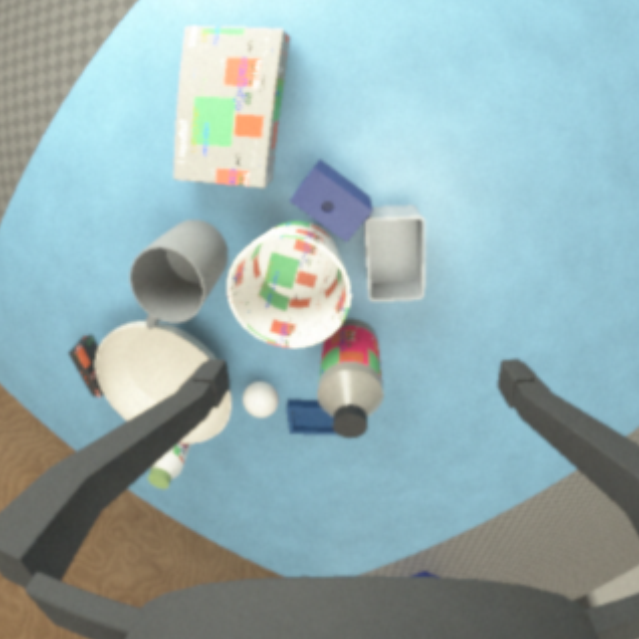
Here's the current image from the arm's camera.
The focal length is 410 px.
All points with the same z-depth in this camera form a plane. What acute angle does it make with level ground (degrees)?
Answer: 30
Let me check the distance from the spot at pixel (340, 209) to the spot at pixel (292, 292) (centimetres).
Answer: 12
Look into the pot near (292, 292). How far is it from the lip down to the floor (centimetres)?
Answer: 7
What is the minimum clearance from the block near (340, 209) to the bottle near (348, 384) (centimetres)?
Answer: 11
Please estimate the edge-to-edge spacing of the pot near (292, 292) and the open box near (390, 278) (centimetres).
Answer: 2
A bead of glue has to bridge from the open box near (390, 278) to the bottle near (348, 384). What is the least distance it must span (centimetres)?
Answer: 4
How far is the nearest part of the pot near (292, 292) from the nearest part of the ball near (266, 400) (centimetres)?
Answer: 11
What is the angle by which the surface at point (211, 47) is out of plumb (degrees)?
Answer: 90
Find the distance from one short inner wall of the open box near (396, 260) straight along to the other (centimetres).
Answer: 8
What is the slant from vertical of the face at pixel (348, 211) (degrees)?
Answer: 89
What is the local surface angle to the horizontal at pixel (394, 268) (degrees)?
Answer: 0
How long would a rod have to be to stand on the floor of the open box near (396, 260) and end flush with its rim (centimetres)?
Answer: 4
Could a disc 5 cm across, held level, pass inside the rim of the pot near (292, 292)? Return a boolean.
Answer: true
